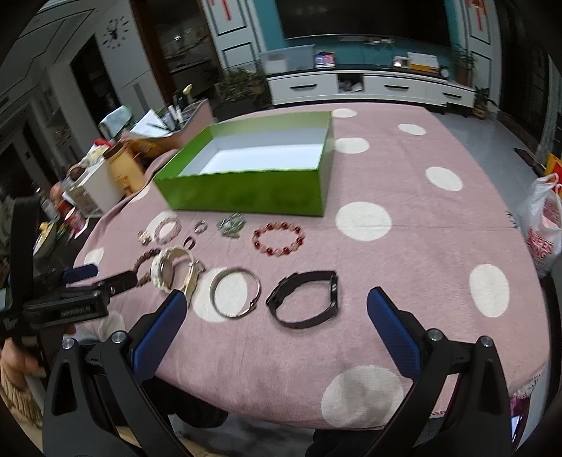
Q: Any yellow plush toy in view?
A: nope
